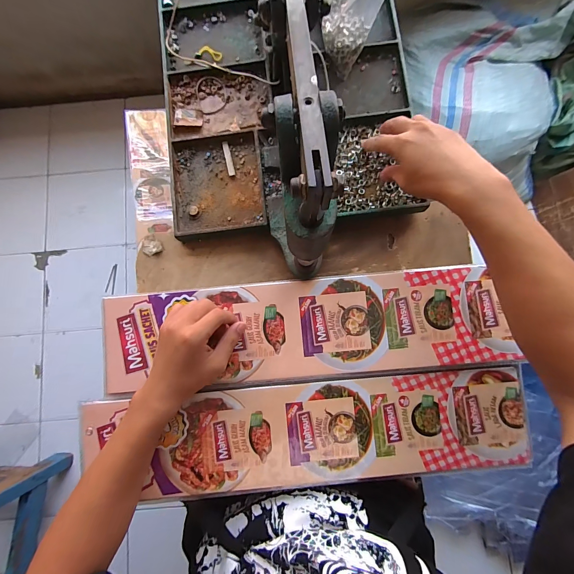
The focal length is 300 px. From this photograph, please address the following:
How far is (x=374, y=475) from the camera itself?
0.397m

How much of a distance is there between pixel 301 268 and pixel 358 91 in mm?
295

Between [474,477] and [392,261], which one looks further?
[474,477]

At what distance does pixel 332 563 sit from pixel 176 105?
603mm

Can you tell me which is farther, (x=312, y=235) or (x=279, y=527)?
(x=279, y=527)

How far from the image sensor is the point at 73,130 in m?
1.380

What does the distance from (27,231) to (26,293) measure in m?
0.397

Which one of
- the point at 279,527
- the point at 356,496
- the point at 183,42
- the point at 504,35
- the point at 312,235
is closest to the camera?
the point at 312,235

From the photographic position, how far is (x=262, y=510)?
1.339 feet

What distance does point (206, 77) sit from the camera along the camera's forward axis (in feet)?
1.517

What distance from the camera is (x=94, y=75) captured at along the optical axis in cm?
129.4

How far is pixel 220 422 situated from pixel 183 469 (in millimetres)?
76

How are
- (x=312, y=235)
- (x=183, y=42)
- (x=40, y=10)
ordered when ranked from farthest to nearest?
(x=40, y=10) > (x=183, y=42) > (x=312, y=235)

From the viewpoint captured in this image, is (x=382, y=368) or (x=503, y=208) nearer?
(x=503, y=208)

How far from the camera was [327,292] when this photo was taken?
1.337 ft

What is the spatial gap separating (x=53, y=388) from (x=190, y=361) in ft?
4.025

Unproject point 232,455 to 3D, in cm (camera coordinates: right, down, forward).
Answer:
(-7.2, 22.1, 39.5)

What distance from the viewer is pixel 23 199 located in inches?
58.26

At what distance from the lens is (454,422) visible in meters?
0.402

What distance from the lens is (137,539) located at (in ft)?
3.627

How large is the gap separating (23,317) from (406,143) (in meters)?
1.658

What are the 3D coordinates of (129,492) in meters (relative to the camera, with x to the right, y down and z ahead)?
(-0.177, 0.231, 0.340)

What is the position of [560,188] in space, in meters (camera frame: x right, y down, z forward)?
(0.991, -0.358, 1.094)
